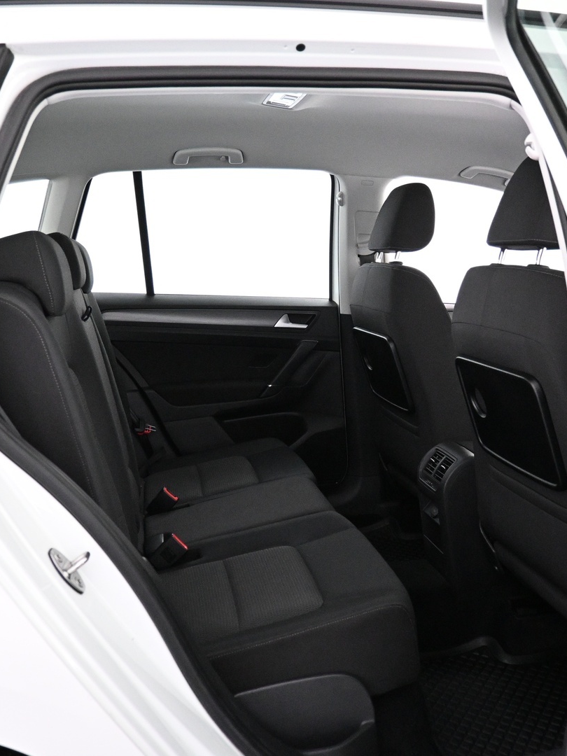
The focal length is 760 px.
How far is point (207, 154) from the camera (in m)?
2.179
